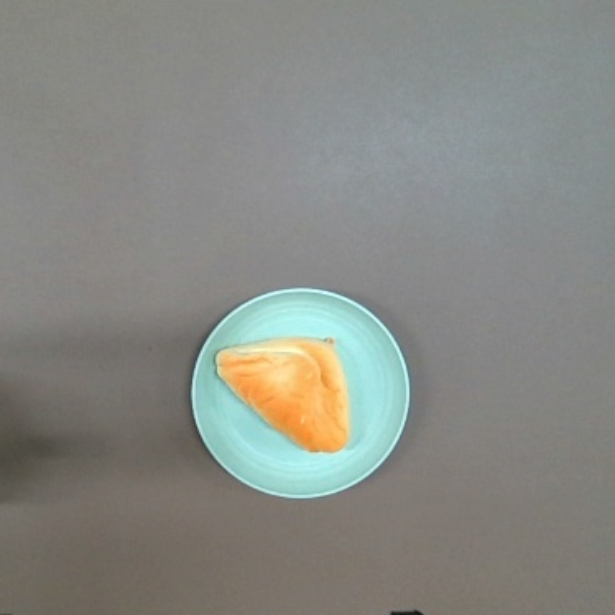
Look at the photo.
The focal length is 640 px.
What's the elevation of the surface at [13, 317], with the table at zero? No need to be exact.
~0 centimetres.
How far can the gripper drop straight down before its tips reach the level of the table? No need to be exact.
~46 centimetres.
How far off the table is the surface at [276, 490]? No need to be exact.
~2 centimetres.
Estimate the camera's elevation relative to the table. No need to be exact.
~59 centimetres.
